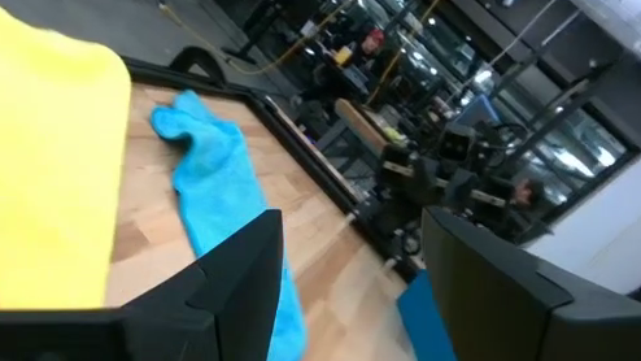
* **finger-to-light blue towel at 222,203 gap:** 381 millimetres.
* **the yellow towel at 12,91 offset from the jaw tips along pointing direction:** 238 millimetres.
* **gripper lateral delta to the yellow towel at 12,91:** Left: 255 millimetres.
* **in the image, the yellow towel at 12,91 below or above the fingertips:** Above.
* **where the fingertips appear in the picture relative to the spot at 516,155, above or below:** Below.
